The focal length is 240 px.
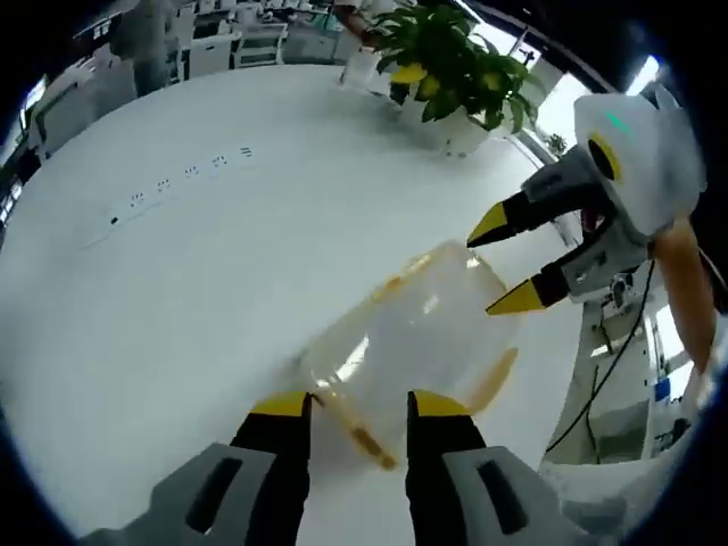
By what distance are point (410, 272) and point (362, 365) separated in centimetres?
11.5

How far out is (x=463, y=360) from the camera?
0.228 metres

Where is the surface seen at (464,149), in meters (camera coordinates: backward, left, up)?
(-0.412, -0.219, 0.277)

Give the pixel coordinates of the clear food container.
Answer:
[415,340]

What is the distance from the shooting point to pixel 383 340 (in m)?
0.214

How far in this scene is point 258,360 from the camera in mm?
177

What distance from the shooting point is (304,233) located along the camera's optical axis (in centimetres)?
24.5

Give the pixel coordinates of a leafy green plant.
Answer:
(454, 57)

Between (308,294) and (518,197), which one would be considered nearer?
(518,197)

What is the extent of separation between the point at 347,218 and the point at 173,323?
8.48 inches

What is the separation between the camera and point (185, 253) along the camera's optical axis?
7.68 inches

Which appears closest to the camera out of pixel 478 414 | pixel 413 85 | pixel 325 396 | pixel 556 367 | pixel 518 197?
pixel 518 197

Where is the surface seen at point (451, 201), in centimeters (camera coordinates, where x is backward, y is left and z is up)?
(-35.8, -14.9, 13.1)

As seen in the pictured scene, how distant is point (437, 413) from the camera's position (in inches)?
3.27

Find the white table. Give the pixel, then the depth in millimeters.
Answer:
(171,295), 173 millimeters

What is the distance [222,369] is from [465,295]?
267 millimetres

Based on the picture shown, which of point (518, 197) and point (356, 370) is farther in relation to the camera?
point (356, 370)

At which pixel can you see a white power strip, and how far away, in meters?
(175, 189), 0.222 meters

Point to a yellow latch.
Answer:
(353,427)

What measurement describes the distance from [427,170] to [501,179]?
0.910 ft

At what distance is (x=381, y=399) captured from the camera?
0.187m

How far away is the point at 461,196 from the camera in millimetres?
380
